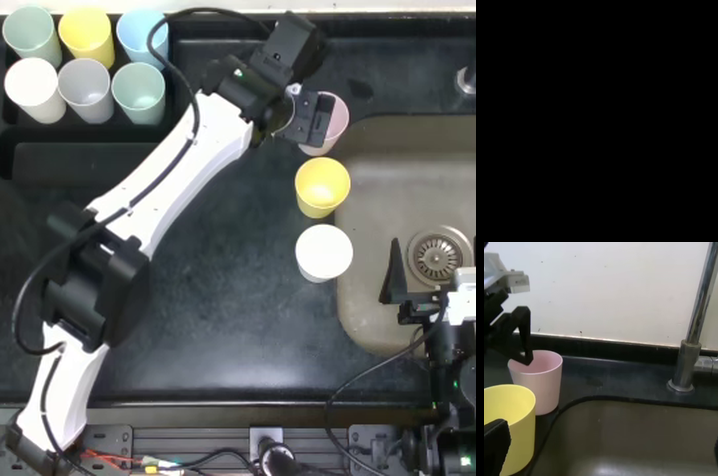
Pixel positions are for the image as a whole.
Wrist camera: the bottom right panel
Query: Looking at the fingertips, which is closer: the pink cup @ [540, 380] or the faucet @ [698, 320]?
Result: The pink cup.
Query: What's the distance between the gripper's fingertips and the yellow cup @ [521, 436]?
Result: 0.158 metres.
